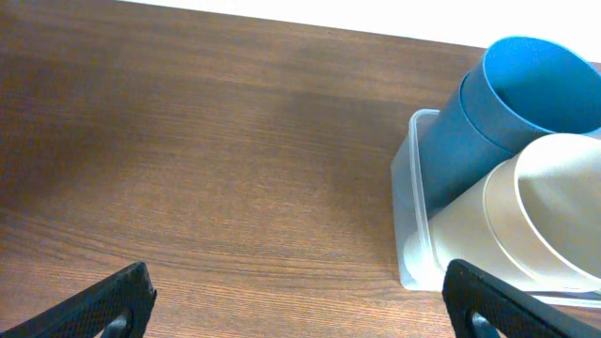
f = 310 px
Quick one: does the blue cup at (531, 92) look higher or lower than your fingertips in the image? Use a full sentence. The blue cup at (531, 92) is higher in the image.
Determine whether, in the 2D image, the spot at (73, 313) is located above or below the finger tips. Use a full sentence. The spot at (73, 313) appears below the finger tips in the 2D image.
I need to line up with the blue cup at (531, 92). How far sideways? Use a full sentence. Laterally, the blue cup at (531, 92) lies away from the gripper tips by 0.201m to the right.
